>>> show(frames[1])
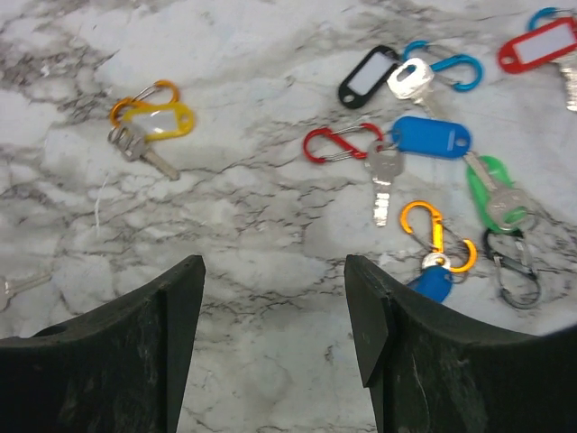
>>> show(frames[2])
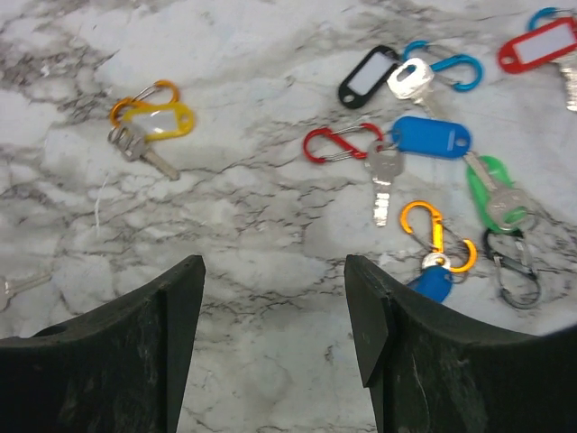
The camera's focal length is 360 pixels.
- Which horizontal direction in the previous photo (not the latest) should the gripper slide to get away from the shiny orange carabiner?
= left
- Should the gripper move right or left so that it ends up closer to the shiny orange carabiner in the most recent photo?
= right
